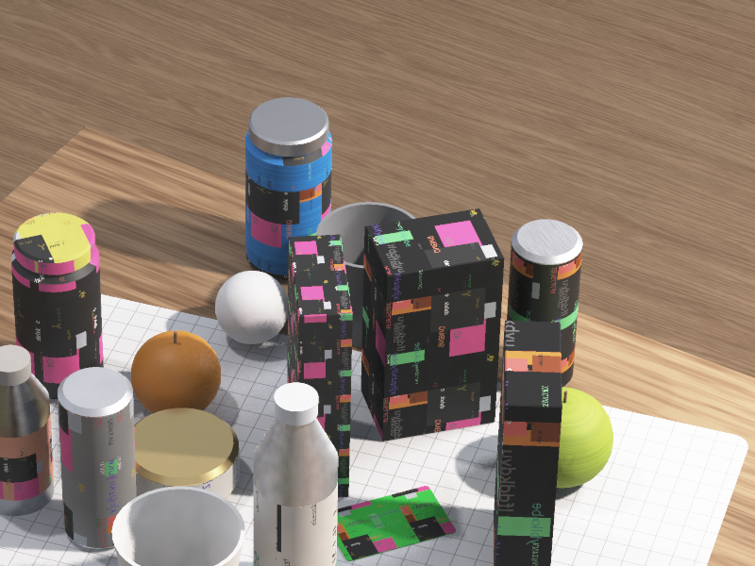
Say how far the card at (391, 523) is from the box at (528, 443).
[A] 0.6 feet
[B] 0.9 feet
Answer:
[A]
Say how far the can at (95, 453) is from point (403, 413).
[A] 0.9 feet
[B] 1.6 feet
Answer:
[A]
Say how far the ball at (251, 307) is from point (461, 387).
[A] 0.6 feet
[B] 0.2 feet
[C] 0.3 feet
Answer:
[A]
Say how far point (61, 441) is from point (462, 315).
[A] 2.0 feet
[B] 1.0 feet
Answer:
[B]
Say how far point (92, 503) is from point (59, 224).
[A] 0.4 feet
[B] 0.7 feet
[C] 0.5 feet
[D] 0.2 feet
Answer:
[B]
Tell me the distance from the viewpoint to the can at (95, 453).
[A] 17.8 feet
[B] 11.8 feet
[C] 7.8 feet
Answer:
[C]
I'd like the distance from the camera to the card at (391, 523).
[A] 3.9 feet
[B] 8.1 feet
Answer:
[B]
